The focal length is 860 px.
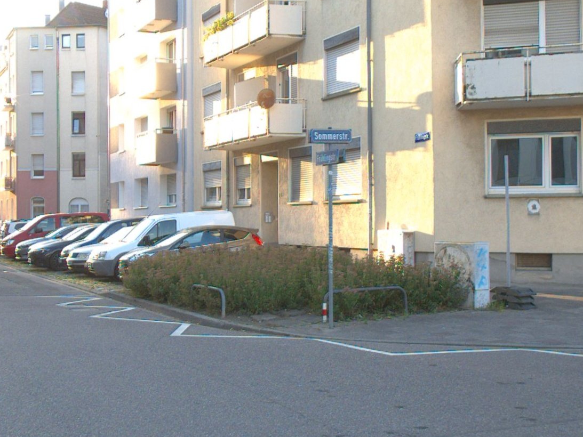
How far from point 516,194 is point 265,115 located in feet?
28.4

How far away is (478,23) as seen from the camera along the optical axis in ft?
65.0

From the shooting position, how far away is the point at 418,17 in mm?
20599

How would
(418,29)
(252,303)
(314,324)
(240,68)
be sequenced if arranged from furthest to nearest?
1. (240,68)
2. (418,29)
3. (252,303)
4. (314,324)

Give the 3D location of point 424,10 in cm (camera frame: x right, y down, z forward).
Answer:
(311, -466, 2037)

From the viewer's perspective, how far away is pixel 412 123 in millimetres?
20893

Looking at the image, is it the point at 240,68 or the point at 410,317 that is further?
the point at 240,68

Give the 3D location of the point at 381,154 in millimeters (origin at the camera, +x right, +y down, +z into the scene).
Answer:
(2281, -1562, 22112)

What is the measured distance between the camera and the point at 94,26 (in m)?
73.2

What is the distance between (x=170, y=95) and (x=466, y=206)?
767 inches

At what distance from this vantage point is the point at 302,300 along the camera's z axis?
51.0 ft

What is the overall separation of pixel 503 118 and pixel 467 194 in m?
1.80

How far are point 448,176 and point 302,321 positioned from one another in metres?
7.70

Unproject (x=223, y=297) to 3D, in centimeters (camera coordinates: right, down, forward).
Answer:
(-117, 131, 1483)

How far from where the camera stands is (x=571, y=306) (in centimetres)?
1494

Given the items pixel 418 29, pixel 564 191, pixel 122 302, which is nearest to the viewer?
pixel 122 302

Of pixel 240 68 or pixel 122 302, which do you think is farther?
pixel 240 68

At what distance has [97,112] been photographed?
241 feet

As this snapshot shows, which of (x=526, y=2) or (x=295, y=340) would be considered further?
(x=526, y=2)

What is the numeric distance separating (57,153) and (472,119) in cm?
5921

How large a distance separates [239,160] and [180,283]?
1393 cm

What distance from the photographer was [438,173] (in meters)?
20.1

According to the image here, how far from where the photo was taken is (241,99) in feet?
91.5
